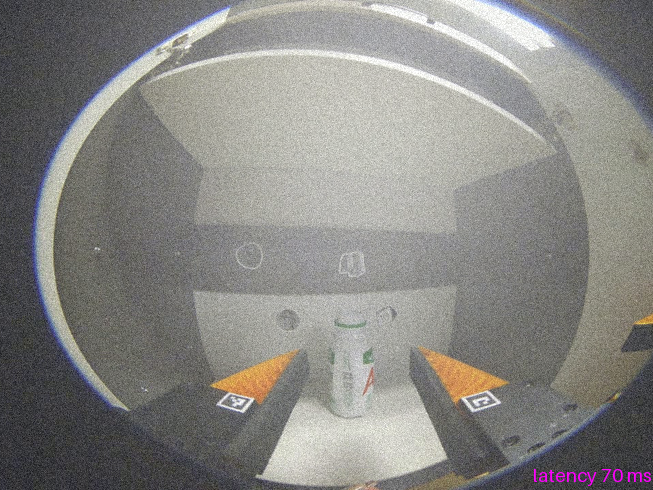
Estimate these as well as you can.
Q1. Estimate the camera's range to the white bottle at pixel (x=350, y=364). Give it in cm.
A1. 22.4 cm

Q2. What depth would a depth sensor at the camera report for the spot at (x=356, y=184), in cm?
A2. 35.4 cm

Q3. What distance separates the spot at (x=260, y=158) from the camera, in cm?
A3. 29.8 cm

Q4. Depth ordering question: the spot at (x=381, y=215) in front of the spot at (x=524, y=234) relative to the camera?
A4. no

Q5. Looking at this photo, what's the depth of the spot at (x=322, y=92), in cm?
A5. 15.2 cm

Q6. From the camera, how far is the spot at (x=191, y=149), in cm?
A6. 24.1 cm

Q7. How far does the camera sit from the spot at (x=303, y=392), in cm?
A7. 30.2 cm

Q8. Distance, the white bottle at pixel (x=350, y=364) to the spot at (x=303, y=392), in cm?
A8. 17.2 cm

